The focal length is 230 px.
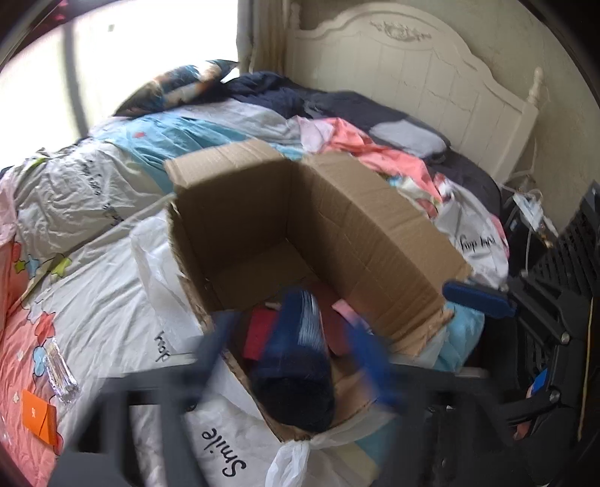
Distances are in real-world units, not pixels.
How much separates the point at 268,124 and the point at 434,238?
55.4 cm

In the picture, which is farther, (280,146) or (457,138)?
(457,138)

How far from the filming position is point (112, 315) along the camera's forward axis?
0.28 metres

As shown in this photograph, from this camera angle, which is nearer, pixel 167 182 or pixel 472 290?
pixel 472 290

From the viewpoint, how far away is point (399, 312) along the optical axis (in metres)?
0.22

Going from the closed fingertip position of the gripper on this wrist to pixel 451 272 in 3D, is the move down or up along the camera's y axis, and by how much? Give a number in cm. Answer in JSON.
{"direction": "up", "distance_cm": 2.0}

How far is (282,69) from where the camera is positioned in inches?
46.59

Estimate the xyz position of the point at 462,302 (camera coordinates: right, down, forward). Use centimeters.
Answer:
(12.0, 3.2, 12.7)

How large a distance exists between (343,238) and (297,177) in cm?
10.0

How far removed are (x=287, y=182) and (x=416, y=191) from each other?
0.32 metres

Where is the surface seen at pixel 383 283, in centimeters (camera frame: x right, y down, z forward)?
(9.5, 2.8, 22.6)

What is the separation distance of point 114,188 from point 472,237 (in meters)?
0.80

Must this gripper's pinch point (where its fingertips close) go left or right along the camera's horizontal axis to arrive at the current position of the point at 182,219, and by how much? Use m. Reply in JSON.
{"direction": "left", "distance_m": 0.123}

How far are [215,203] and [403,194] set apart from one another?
0.40 metres

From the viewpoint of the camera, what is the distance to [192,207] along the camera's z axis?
0.781 ft

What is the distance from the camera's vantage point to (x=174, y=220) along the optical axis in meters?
0.20

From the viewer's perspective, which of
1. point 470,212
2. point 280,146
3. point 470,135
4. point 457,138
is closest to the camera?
point 470,212

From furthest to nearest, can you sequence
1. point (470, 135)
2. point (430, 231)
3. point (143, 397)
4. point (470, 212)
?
point (470, 135) → point (470, 212) → point (430, 231) → point (143, 397)

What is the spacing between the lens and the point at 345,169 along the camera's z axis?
0.27 metres

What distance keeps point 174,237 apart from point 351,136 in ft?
2.09

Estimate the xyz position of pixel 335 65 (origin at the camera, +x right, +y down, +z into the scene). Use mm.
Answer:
(251, -1099, 971)

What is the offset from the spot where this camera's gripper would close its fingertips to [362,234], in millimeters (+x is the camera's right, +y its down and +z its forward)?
(74, -58, 100)

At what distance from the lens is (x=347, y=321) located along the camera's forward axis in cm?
28.2

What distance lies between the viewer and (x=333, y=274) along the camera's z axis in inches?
12.18

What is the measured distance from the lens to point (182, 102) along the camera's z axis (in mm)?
564

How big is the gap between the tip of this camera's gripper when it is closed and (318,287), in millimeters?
200

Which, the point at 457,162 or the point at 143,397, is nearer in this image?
the point at 143,397
